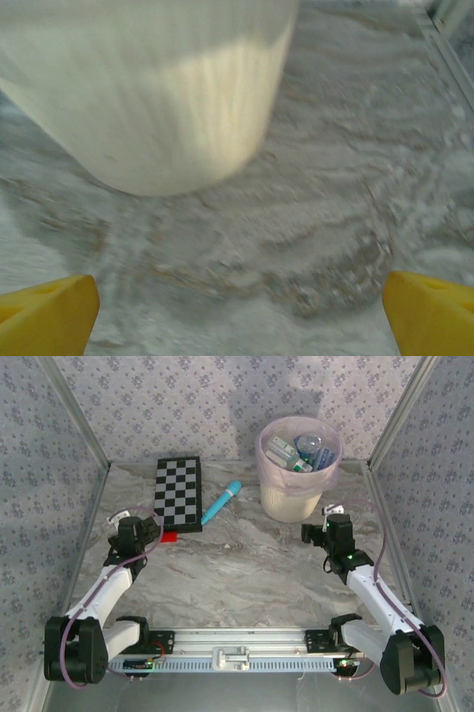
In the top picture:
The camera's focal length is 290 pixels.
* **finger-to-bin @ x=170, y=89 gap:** 4 in
